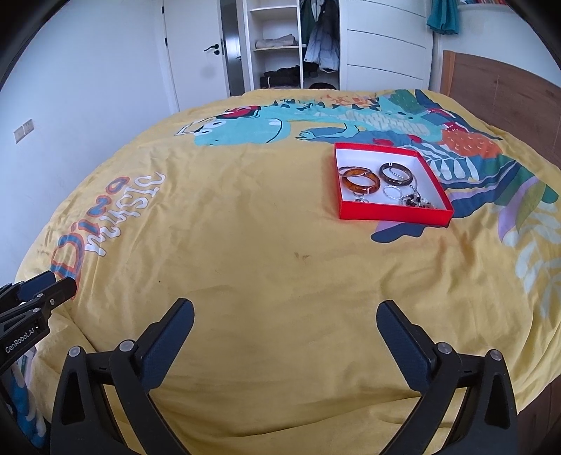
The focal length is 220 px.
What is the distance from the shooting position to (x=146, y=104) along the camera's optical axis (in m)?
1.544

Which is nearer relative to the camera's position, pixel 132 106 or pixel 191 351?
pixel 191 351

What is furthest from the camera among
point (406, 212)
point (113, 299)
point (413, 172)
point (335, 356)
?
point (413, 172)

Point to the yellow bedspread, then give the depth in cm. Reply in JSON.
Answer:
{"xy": [245, 266], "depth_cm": 27.7}

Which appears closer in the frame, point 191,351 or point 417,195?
point 191,351

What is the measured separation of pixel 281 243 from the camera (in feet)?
0.992

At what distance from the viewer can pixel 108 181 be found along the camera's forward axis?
1.654ft

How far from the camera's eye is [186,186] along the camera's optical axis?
429 millimetres

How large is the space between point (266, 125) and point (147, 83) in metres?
2.013

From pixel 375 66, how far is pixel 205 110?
1233 mm

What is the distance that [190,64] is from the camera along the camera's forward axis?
144.9 cm

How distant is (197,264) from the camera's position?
281mm

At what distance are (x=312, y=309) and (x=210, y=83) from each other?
2.159 m

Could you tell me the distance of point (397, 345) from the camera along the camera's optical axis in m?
0.077

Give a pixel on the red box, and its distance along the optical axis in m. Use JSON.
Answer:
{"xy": [392, 213], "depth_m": 0.306}

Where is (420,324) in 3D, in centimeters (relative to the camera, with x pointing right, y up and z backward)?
(15.5, -9.8, -19.9)

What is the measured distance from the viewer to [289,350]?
0.199m

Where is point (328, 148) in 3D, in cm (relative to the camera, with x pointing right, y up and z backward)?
(10.3, 21.7, -48.4)

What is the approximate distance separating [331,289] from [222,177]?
32.6cm
